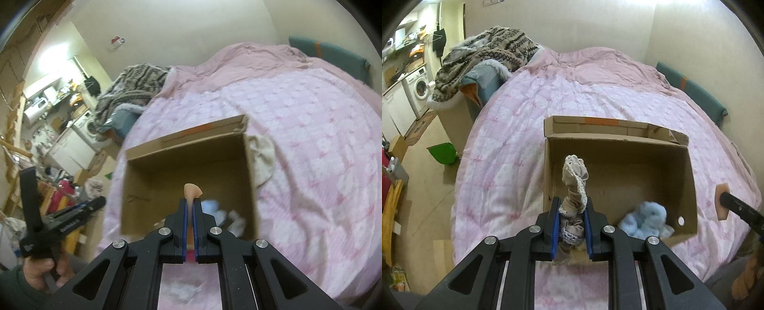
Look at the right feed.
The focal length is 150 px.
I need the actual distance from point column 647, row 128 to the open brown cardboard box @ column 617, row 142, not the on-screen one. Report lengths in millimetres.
241
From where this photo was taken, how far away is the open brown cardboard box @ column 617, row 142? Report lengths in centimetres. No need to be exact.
23
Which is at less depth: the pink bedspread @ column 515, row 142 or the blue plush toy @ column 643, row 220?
blue plush toy
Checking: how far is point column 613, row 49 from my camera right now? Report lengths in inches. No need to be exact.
45
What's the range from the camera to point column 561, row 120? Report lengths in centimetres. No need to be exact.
39
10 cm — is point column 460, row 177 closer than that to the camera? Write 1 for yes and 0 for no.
0
